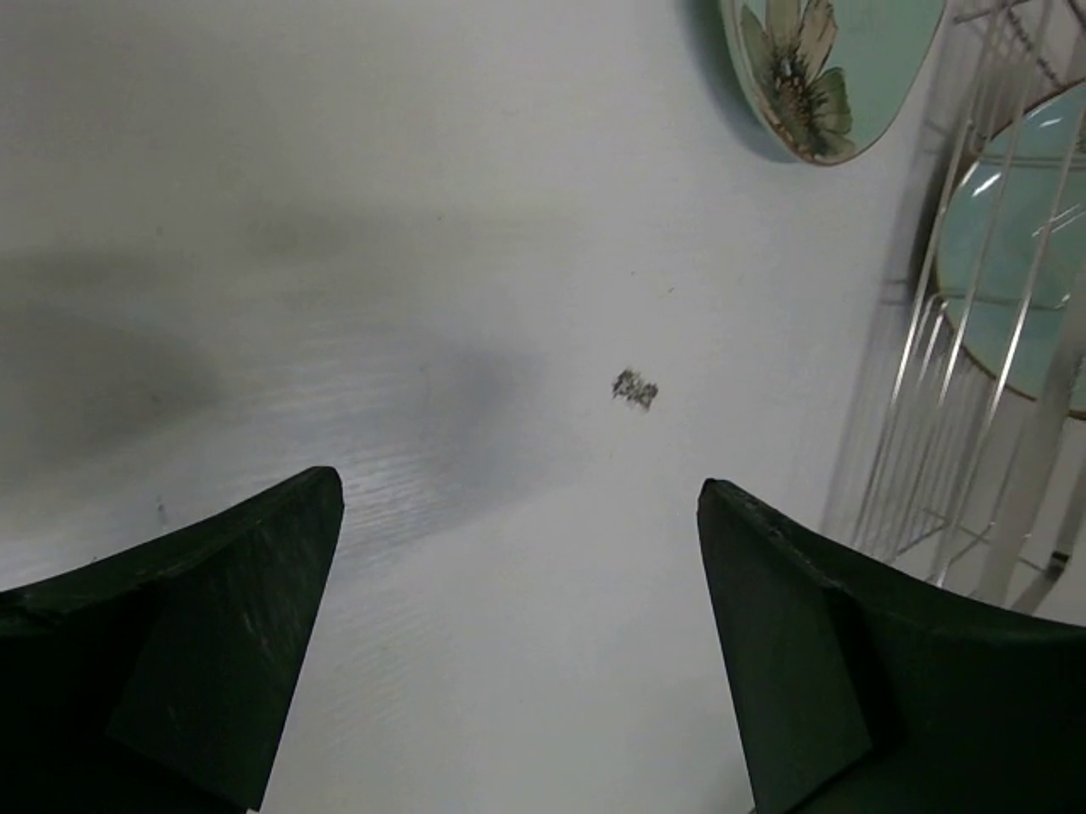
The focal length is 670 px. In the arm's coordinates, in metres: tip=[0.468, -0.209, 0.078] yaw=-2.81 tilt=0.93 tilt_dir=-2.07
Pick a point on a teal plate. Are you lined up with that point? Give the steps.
Teal plate: pixel (827, 68)
Spot straight below the gripper: (375, 425)
Error right in the image ≈ 0.219 m
Error up in the image ≈ 0.118 m
Image right, in the arm's axes = (cos(yaw), sin(yaw)) = (cos(-2.81), sin(-2.81)) = (-0.946, -0.326)
Image up, in the arm's axes = (-sin(yaw), cos(yaw)) = (0.326, -0.946)
Move = error right · image right + error up · image up = 0.219 · (-0.946, -0.326) + 0.118 · (0.326, -0.946) = (-0.169, -0.183) m
Goal = tip + move = (0.468, -0.209) + (-0.169, -0.183) = (0.299, -0.392) m
Length of the move = √((-0.169)² + (-0.183)²) = 0.249 m
Lined up (within 0.02 m)? 0.249 ≥ 0.02, so no
